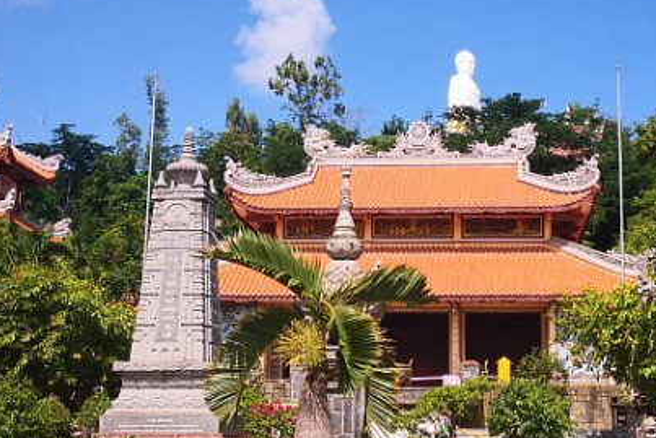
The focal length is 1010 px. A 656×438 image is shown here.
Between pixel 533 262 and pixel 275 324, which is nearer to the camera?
pixel 275 324

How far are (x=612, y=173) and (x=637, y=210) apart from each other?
4.02 m

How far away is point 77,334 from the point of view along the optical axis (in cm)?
2523

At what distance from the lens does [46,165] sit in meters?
48.8

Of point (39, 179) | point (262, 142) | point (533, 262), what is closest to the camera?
point (533, 262)

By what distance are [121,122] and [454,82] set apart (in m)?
21.0

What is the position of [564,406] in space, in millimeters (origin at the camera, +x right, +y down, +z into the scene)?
(3480, 2761, 14614)

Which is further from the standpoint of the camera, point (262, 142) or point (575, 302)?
point (262, 142)

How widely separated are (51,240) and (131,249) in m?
4.63

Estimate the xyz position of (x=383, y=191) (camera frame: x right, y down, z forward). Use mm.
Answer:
(2042, -1009, 36704)

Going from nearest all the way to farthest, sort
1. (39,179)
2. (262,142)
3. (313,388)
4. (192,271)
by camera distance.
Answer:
(313,388), (192,271), (39,179), (262,142)

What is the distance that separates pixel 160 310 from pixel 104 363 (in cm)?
1162

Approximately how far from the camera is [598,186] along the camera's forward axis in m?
35.4

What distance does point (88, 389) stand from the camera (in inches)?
1035

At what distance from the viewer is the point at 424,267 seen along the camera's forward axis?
115ft

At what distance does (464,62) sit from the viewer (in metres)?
58.5

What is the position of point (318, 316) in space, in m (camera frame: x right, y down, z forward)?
(-0.08, 0.86, 8.95)

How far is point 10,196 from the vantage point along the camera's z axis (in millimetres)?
43451

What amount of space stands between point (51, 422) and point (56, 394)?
4176 millimetres

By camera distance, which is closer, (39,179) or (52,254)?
(52,254)

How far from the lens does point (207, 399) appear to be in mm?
9344

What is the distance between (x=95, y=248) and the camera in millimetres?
39746

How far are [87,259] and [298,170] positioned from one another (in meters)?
17.5
